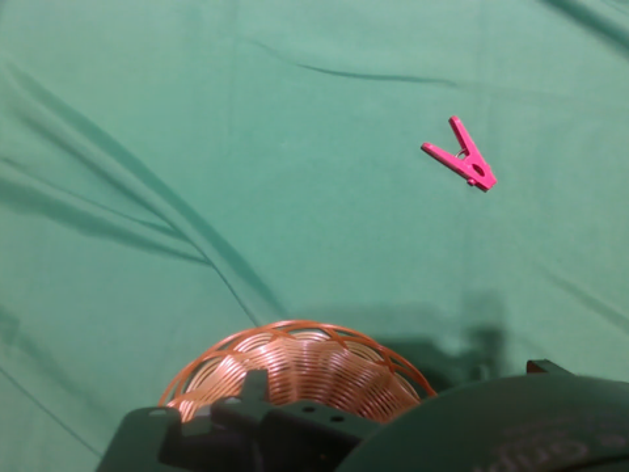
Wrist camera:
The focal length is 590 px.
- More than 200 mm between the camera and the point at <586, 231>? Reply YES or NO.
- YES.
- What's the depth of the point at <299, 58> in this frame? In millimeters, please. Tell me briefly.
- Close to 425 mm.
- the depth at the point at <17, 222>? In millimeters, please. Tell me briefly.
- Looks like 417 mm.
